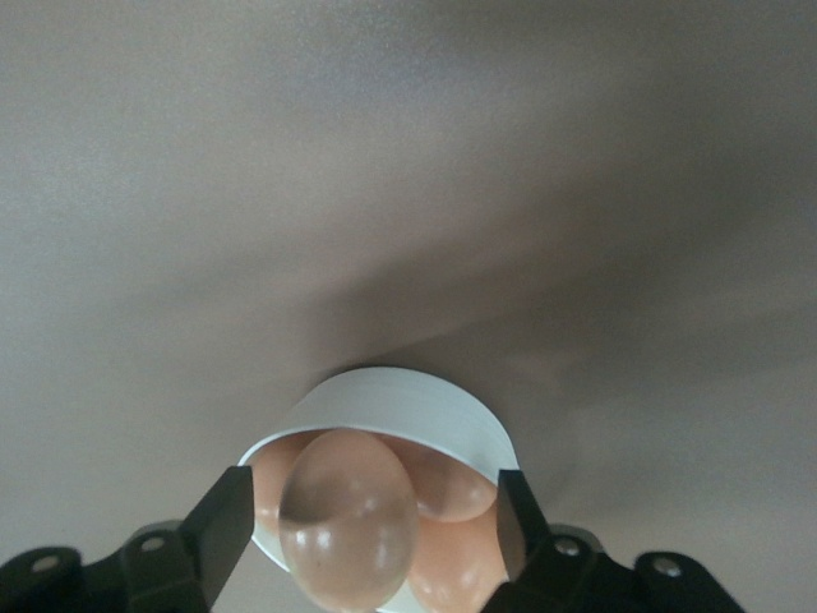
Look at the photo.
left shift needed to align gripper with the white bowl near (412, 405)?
no
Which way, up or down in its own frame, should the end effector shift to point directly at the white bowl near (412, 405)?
up
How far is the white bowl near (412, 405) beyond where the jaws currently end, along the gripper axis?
0.008 metres
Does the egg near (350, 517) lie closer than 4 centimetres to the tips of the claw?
yes
